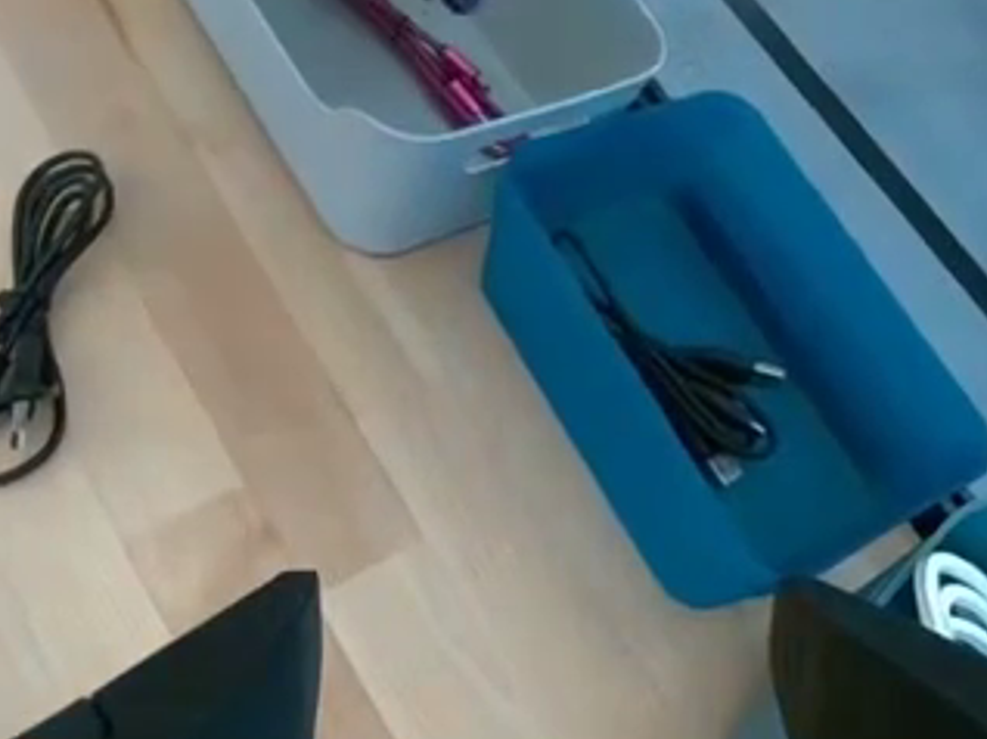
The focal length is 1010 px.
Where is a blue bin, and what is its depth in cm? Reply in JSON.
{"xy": [737, 268], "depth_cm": 44.6}
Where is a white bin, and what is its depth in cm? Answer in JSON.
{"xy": [566, 45], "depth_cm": 43.7}
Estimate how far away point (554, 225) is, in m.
0.426
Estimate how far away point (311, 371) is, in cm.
38.3
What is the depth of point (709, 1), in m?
1.866
